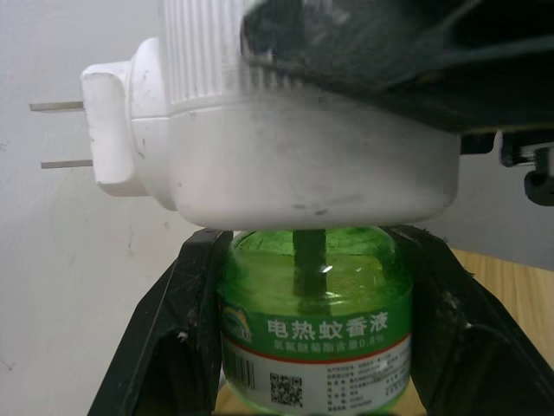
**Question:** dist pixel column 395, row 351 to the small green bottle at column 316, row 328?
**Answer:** approximately 1.7 cm

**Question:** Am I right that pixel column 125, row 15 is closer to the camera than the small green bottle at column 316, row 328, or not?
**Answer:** nope

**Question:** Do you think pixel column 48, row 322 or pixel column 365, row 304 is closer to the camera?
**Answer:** pixel column 365, row 304

